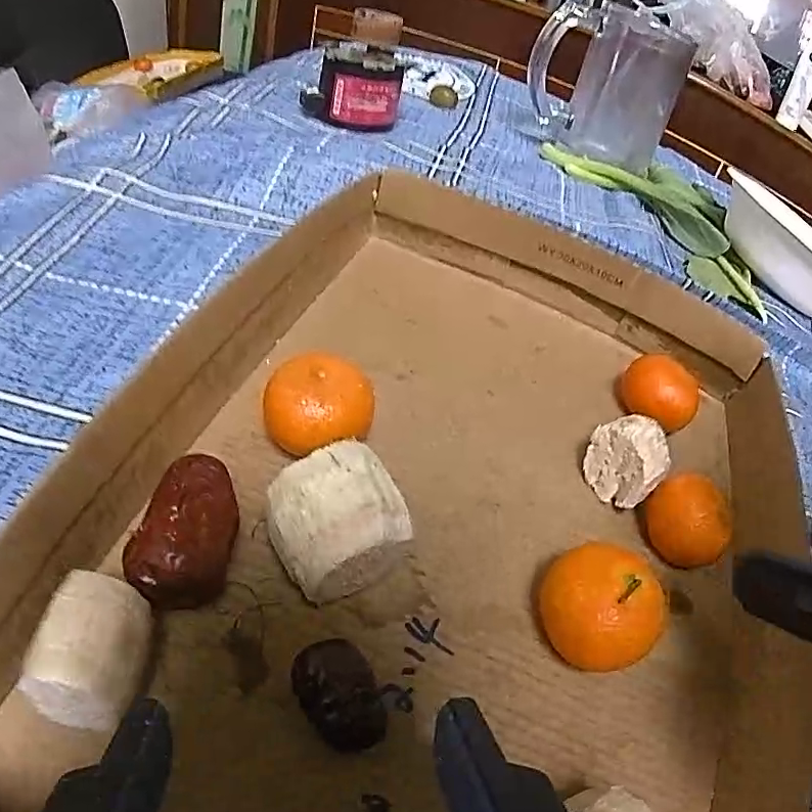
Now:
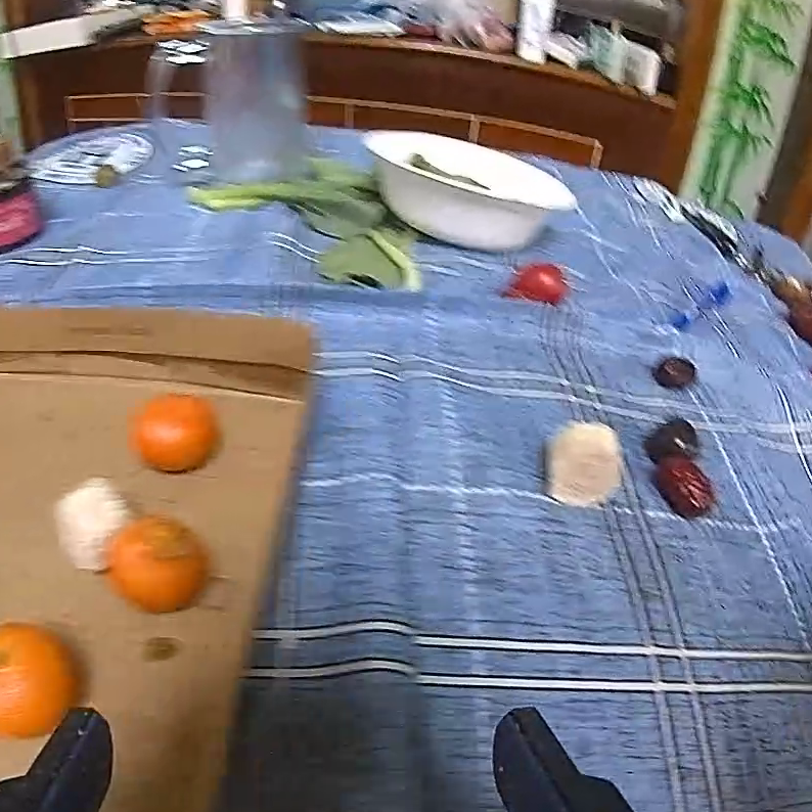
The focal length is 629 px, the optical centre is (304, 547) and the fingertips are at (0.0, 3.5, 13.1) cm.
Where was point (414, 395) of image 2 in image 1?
[796, 430]
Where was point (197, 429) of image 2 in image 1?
[691, 399]
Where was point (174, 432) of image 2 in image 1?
[677, 395]
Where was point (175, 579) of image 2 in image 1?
[718, 541]
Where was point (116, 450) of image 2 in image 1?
[591, 387]
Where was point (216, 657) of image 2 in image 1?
[713, 621]
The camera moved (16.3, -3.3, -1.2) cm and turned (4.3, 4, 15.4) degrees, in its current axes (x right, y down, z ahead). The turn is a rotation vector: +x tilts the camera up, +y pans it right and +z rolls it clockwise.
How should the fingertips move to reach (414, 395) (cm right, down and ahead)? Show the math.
Match in image 1: (796, 430)
Lens distortion: too large to triangulate
Depth by eye ≈ 28.8 cm
Right of the camera ≈ 5.2 cm
Down from the camera ≈ -7.2 cm
From the fingertips = (right, down, depth) - fingertips = (5.2, -7.2, 28.8) - (0.0, 3.5, 13.1) = (5.2, -10.7, 15.7) cm
Is that point where the fingertips would close? no
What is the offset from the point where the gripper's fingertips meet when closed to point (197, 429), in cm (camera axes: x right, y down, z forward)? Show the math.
Match in image 1: (691, 399)
Lens distortion: too large to triangulate
Depth by eye ≈ 24.1 cm
Right of the camera = (x - centre x) * depth / focal length = (197 - 304) * 24.1 / 629 = -4.1 cm
Down from the camera = (y - centre y) * depth / focal length = (429 - 547) * 24.1 / 629 = -4.5 cm
From the fingertips = (right, down, depth) - fingertips = (-4.1, -4.5, 24.1) - (0.0, 3.5, 13.1) = (-4.1, -8.0, 11.0) cm
Is that point where the fingertips would close? no
